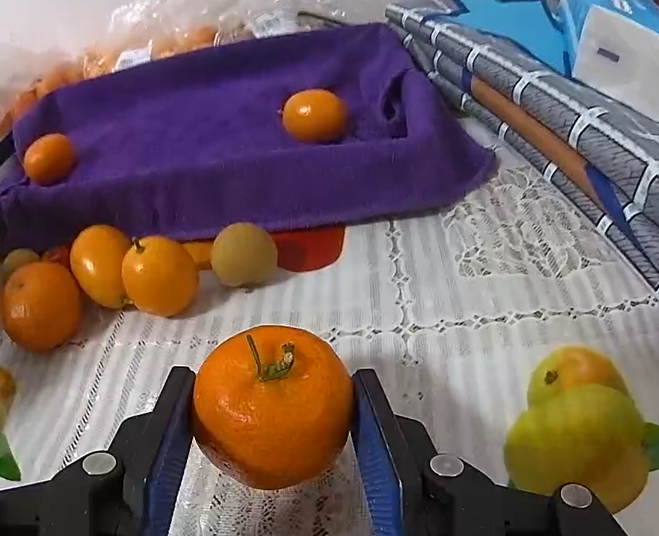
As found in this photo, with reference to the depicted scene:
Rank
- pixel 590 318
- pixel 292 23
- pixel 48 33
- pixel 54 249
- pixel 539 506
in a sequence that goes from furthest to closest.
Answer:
pixel 48 33
pixel 292 23
pixel 54 249
pixel 590 318
pixel 539 506

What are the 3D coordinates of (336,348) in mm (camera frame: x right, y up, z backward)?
(3, -29, -160)

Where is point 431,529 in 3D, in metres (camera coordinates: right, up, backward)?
(0.019, -0.045, -0.066)

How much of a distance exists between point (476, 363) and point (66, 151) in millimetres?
296

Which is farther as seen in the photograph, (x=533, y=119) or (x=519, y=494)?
(x=533, y=119)

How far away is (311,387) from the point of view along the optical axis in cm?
10.2

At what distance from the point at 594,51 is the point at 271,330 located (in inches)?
10.12

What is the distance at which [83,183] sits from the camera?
0.198 meters

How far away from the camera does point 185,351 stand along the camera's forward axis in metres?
0.167

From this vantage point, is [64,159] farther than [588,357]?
Yes

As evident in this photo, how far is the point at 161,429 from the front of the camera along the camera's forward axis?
85 mm

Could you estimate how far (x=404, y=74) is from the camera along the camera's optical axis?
0.241 m

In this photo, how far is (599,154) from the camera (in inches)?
6.46

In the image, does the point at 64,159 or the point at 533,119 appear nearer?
the point at 533,119

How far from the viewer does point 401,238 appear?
0.197 metres

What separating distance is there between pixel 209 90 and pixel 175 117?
4.8 centimetres

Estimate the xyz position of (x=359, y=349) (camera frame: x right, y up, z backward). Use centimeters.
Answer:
(1.1, -2.9, -15.9)

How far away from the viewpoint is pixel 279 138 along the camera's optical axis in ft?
0.868

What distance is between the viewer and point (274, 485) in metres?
0.099

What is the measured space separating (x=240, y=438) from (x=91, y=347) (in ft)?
0.376

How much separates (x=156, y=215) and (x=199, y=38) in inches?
11.34

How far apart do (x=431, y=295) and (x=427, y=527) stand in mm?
113

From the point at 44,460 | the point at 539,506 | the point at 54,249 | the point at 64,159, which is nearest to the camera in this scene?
the point at 539,506
